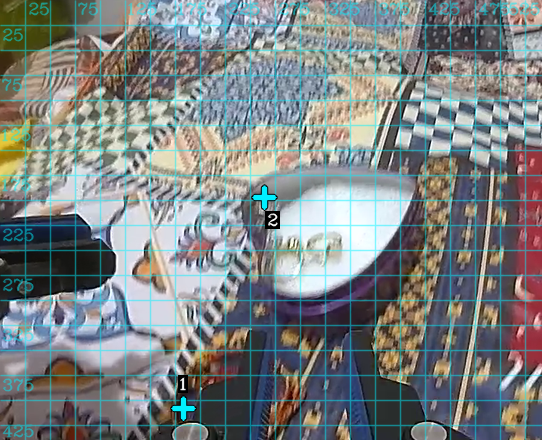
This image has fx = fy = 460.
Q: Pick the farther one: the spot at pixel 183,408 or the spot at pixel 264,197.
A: spot at pixel 264,197
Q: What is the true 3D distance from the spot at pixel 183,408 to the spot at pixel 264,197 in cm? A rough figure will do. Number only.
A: 13
